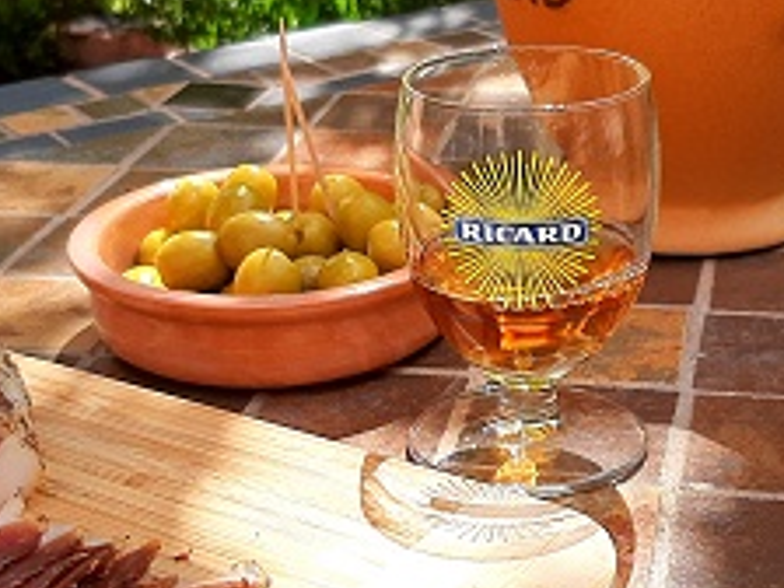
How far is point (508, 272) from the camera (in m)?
0.36
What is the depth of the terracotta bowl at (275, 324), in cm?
48.9
